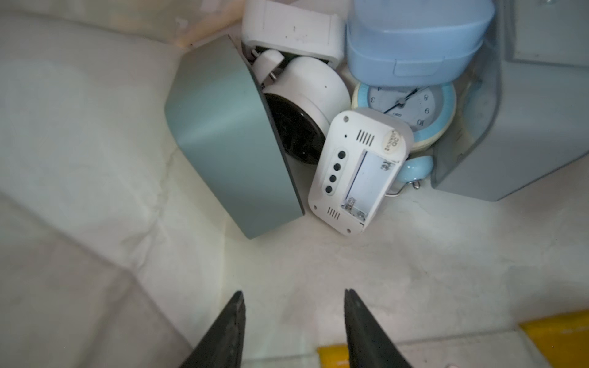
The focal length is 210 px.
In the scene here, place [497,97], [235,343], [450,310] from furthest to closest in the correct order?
[450,310], [497,97], [235,343]

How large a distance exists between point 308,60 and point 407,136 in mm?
98

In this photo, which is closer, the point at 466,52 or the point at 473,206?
the point at 466,52

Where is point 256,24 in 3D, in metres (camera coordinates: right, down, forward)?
(-0.029, -0.122, 0.169)

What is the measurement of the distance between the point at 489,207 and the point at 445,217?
0.036 m

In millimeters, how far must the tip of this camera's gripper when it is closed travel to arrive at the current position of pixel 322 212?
97

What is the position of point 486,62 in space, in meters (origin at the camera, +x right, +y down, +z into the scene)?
(0.123, -0.072, 0.130)

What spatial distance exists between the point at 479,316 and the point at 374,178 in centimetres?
12.5

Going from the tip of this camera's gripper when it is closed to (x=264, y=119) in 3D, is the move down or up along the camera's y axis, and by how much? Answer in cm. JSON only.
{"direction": "up", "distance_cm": 8.3}

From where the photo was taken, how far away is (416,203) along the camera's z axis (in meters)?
0.183

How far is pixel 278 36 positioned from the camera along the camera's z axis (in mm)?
168

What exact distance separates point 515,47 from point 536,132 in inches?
1.66

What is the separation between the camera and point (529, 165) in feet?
0.404

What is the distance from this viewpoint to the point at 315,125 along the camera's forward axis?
0.539 ft

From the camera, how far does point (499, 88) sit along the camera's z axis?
0.352 ft

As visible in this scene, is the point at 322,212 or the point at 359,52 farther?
the point at 322,212

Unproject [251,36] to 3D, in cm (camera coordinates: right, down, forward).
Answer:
(-3.3, -11.4, 17.0)

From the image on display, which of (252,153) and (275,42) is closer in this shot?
(252,153)

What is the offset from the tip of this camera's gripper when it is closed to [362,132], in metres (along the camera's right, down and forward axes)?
(0.047, -0.084, 0.043)

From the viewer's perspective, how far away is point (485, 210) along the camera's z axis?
173mm

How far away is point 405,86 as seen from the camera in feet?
0.533

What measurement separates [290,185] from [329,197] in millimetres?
47

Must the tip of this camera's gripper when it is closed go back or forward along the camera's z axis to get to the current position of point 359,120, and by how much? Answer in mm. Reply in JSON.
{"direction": "forward", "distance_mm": 42}

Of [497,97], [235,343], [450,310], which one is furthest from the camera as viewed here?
[450,310]

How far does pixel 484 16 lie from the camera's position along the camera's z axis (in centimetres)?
12.0

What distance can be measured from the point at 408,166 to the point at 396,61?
73mm

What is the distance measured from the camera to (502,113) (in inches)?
4.14
